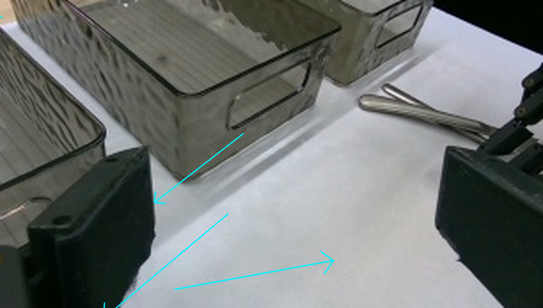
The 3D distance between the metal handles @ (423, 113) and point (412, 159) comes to 56 millimetres.
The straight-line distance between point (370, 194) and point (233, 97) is 124 millimetres.
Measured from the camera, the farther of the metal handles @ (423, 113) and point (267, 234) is the metal handles @ (423, 113).
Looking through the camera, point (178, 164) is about 250 millimetres away.
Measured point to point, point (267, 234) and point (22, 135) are 182 millimetres apart.
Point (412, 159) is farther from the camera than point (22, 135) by 55 millimetres.
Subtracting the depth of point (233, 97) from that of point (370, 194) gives 47 millimetres.
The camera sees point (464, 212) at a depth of 88 millimetres.
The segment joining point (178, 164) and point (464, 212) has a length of 193 millimetres.
